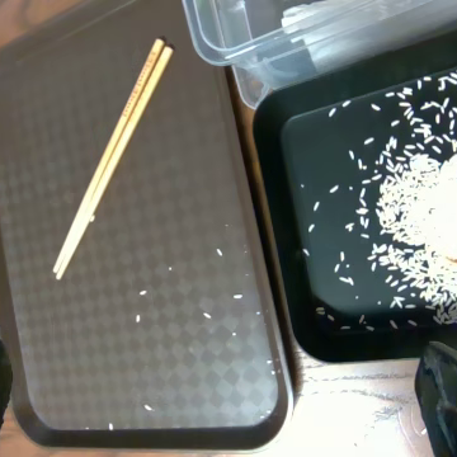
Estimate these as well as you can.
Compute the up-down displacement of the black tray at (295, 132) from the gripper's pointing axis in the end effector's frame. I need it in cm.
=> Target offset 0.6 cm up.
Estimate how far the black tray at (295, 132) sits to the left or right of the gripper tips. I need it in cm.
=> For the black tray at (295, 132): 6.5 cm right.
What lateral correction lines the TCP up with the brown tray at (177, 375) in cm?
=> Looks like 2.8 cm left.
After going 30 cm forward, am I still short of the brown tray at (177, 375)?
=> No
How far must the end effector move forward until its tips are level with the black tray at (295, 132) in cm?
=> Approx. 24.5 cm.
